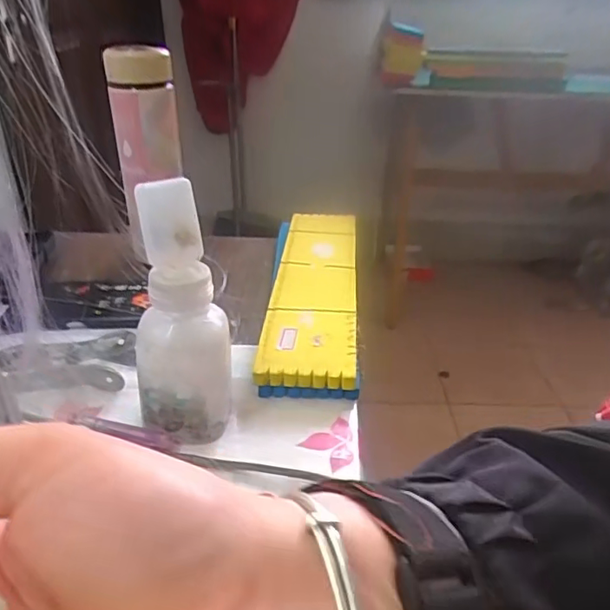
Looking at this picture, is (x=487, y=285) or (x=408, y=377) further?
(x=487, y=285)

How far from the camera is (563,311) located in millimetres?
1774

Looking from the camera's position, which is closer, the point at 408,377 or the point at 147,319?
the point at 147,319

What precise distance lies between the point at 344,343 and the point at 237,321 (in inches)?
4.66

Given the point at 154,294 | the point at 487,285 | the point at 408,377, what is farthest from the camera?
the point at 487,285

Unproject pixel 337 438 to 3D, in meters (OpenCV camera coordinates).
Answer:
(0.024, 0.095, 0.396)

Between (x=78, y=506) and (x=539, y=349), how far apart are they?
1.82 meters

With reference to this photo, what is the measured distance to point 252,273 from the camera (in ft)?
2.02

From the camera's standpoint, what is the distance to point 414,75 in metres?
1.29

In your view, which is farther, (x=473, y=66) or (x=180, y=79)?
(x=180, y=79)

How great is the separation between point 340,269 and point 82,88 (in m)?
0.94

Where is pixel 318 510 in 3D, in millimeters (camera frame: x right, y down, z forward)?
(3, 52, 139)

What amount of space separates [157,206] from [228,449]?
0.558 feet

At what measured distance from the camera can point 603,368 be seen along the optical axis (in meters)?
1.84

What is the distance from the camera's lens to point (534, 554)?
0.525ft

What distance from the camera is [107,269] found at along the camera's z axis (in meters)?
0.60

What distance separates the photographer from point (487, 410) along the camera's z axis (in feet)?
4.54

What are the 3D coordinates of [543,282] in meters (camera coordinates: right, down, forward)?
(0.755, -0.071, 1.752)

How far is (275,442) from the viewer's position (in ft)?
1.28

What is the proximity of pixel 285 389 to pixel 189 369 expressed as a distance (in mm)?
95

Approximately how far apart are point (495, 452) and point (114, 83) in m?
0.48

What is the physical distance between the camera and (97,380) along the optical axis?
438 millimetres

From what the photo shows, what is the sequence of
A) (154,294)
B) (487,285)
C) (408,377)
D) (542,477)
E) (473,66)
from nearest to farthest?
(542,477) → (154,294) → (473,66) → (408,377) → (487,285)
